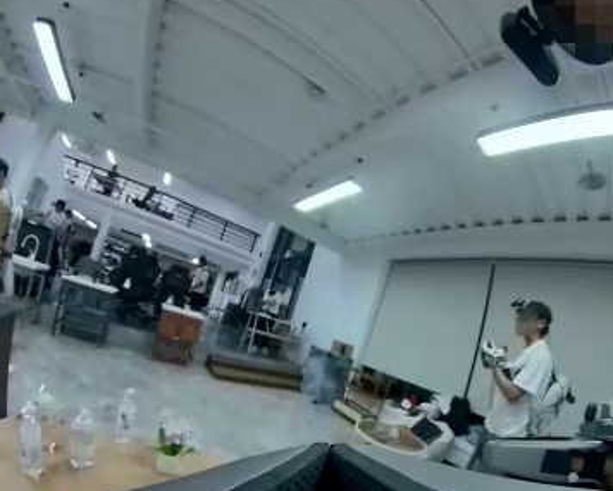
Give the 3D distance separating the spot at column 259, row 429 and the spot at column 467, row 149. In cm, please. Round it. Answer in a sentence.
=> A straight line from the spot at column 259, row 429 to the spot at column 467, row 149 would be 310 cm long.
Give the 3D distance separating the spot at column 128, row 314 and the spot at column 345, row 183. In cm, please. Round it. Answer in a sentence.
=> A straight line from the spot at column 128, row 314 to the spot at column 345, row 183 would be 400 cm long.
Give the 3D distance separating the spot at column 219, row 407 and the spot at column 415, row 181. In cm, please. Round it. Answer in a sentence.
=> A straight line from the spot at column 219, row 407 to the spot at column 415, row 181 would be 312 cm long.
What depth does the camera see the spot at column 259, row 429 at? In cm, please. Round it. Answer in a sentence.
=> In this image, the depth of the spot at column 259, row 429 is roughly 201 cm.
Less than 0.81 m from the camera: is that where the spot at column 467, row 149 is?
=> no
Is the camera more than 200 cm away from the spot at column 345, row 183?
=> yes
